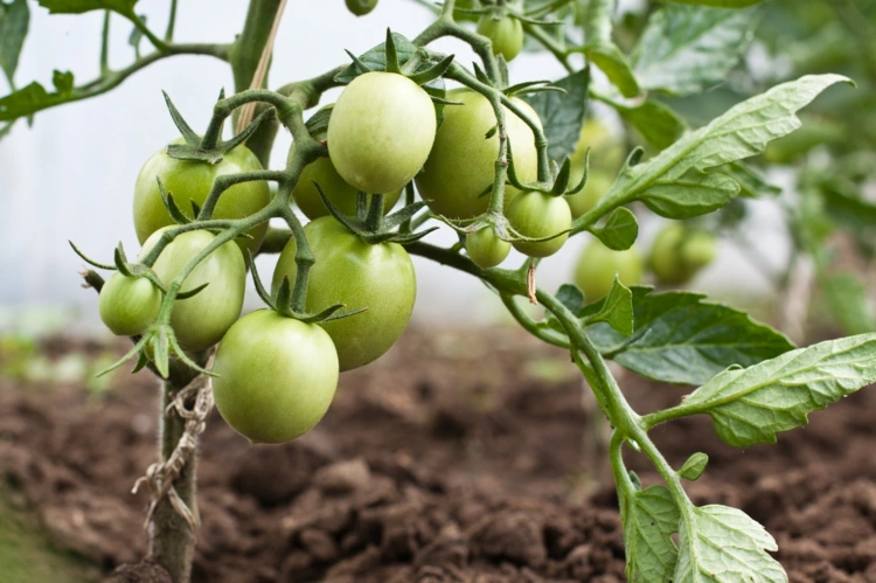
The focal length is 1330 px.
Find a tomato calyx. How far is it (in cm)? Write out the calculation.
Position in the image: (209, 138)
Edges: (167, 146), (271, 113)
Span in the image = √((271 − 167)² + (146 − 113)²) = 109 px
Real span ≈ 4.1 cm
Distance = focal length × real span / span in the image = 1330 × 4.1 / 109 = 50.0 cm
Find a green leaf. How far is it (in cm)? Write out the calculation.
Position in the image: (717, 150)
Edges: (607, 201), (839, 75)
Span in the image = √((839 − 607)² + (201 − 75)²) = 264 px
Real span ≈ 10.4 cm
Distance = focal length × real span / span in the image = 1330 × 10.4 / 264 = 52.4 cm
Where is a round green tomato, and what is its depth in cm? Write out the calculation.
Position in the image: (355, 289)
Edges: (308, 223), (393, 344)
Span in the image = √((393 − 308)² + (344 − 223)²) = 148 px
Real span ≈ 5.4 cm
Distance = focal length × real span / span in the image = 1330 × 5.4 / 148 = 48.5 cm
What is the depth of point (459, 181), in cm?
49.8
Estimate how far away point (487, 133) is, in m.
0.49
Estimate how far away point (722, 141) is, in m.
0.52
